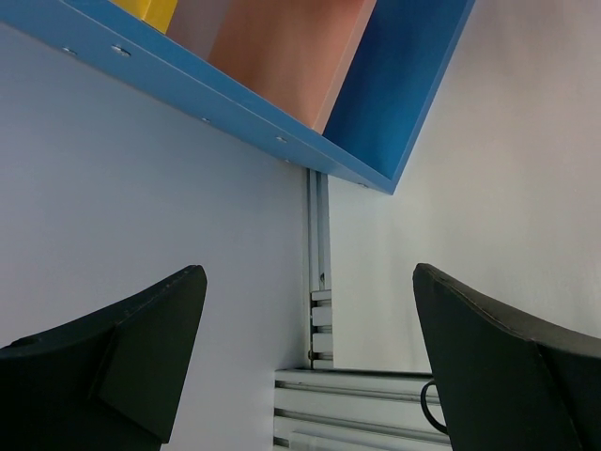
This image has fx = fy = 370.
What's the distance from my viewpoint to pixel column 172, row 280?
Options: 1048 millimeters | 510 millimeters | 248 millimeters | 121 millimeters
121 millimeters

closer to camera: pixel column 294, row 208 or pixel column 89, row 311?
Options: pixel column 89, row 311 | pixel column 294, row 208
pixel column 89, row 311

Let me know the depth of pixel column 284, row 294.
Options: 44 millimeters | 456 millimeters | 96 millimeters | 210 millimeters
456 millimeters

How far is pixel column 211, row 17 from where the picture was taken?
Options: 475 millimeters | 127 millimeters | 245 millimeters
475 millimeters

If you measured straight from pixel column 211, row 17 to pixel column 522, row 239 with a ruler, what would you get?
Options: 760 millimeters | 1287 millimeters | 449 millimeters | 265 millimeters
449 millimeters

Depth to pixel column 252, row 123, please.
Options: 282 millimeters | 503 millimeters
282 millimeters

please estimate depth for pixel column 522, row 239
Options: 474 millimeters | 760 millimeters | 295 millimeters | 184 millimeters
295 millimeters

